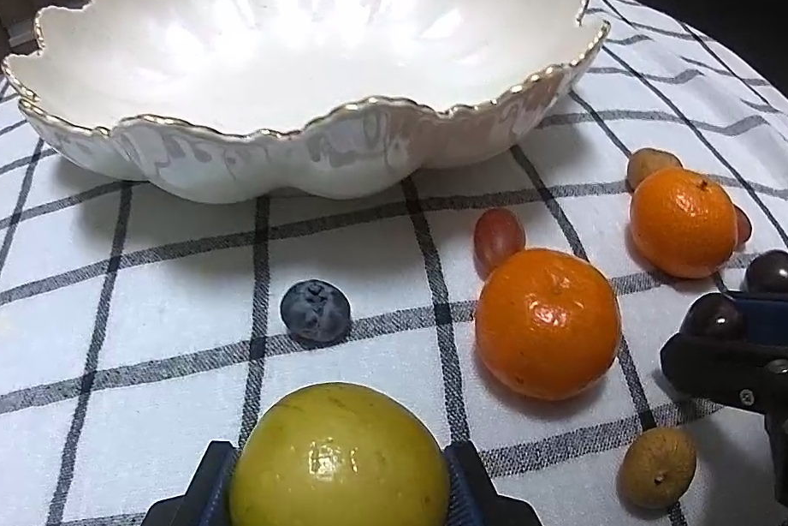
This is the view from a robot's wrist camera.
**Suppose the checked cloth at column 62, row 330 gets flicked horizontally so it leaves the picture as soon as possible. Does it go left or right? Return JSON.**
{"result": "left"}

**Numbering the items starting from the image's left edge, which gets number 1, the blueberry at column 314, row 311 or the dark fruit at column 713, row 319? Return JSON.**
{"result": "the blueberry"}

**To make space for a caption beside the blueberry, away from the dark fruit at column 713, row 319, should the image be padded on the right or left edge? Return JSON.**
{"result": "left"}

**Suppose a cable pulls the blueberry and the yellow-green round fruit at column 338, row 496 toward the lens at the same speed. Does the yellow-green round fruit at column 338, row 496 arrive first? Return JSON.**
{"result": "yes"}

